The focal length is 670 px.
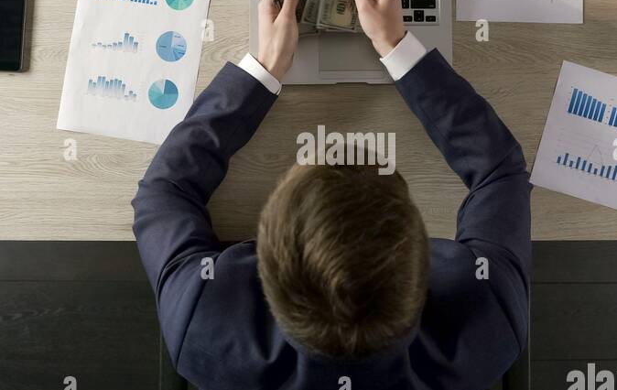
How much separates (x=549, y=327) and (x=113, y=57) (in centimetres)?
125

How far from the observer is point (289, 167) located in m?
1.18

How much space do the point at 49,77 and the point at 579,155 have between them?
0.94 metres

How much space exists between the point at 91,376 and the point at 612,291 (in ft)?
4.49

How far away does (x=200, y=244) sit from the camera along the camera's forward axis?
1.06m

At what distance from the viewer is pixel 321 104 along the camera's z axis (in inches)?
46.1

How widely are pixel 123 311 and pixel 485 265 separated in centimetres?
106

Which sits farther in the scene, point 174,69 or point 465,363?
point 174,69

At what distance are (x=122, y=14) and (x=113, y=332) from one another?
88cm

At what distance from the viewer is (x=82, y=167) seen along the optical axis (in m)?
1.18

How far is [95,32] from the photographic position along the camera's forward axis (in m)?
1.19

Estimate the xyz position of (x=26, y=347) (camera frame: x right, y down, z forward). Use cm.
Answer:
(-72, 39, 175)

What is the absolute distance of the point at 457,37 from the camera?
3.83ft

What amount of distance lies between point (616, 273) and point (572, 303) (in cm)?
14

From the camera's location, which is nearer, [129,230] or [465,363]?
[465,363]

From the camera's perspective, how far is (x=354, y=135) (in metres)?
1.16

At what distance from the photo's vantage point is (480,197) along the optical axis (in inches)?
42.3

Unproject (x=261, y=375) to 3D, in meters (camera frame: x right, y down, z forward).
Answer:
(-0.07, 0.26, 0.95)

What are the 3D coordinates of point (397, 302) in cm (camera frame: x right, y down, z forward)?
(11, 13, 79)

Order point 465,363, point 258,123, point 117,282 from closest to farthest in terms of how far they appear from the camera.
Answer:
point 465,363 → point 258,123 → point 117,282

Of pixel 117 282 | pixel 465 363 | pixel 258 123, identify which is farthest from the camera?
pixel 117 282

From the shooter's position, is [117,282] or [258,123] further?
[117,282]

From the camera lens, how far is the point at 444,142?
1.11m
